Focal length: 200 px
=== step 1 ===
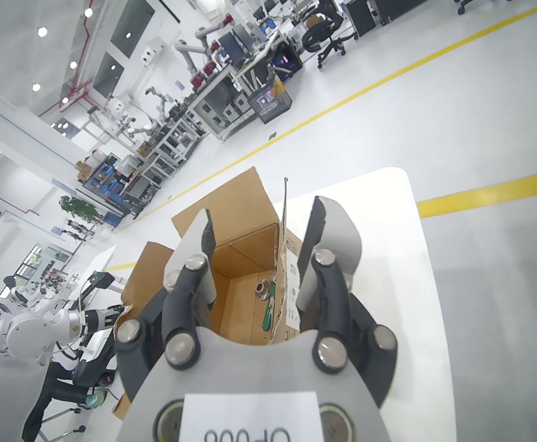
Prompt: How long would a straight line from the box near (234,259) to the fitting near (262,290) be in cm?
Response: 11 cm

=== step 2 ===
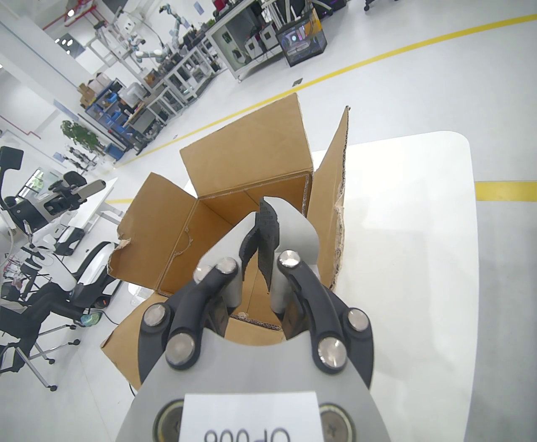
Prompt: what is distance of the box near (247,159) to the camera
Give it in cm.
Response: 38 cm

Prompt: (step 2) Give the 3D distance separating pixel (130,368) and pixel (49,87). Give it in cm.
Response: 653 cm

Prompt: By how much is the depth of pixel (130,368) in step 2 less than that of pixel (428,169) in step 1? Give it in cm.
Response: 78 cm

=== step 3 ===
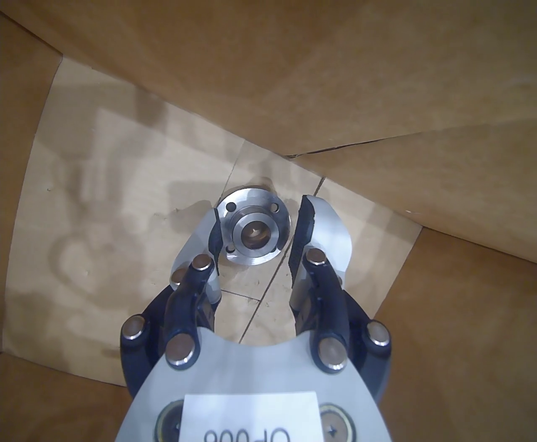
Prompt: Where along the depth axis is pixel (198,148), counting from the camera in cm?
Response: 13 cm

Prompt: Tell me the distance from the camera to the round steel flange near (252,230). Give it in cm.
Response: 13 cm

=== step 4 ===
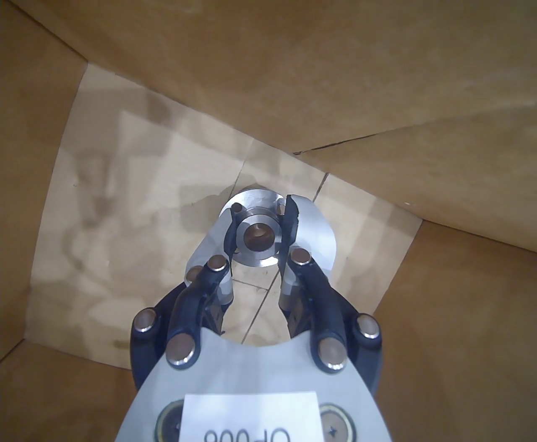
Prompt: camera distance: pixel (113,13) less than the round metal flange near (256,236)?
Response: Yes

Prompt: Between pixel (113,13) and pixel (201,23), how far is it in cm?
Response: 3 cm

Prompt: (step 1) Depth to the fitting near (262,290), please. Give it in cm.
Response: 51 cm

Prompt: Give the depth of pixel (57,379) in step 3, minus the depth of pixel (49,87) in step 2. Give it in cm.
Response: -381 cm

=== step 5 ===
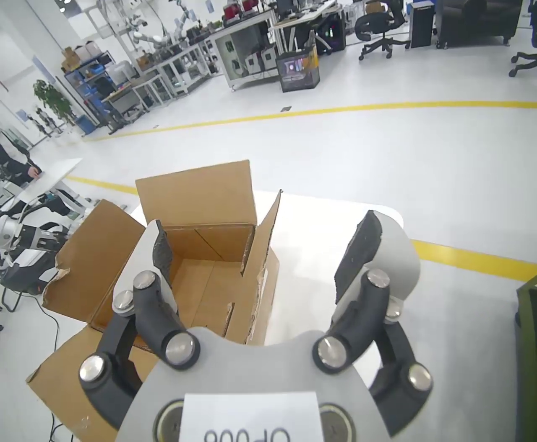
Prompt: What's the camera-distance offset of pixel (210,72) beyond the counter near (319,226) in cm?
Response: 406 cm

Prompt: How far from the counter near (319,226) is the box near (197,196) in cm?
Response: 31 cm

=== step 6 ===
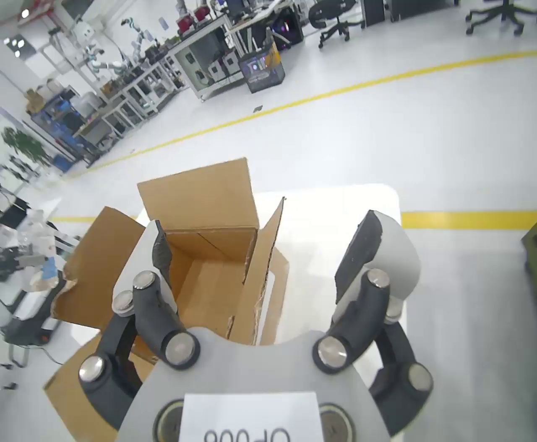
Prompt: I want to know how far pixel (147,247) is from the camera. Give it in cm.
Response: 10 cm

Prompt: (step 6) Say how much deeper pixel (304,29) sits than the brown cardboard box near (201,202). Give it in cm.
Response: 301 cm

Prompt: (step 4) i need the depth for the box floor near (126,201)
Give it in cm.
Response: 14 cm

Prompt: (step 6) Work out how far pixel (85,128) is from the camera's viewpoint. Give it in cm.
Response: 387 cm

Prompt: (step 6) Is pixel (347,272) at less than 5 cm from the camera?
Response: No

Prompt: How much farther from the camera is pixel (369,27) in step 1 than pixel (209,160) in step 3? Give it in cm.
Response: 252 cm

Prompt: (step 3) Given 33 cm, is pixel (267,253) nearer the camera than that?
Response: Yes

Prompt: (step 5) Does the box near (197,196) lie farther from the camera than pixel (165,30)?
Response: No

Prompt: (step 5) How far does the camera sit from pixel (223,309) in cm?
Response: 46 cm

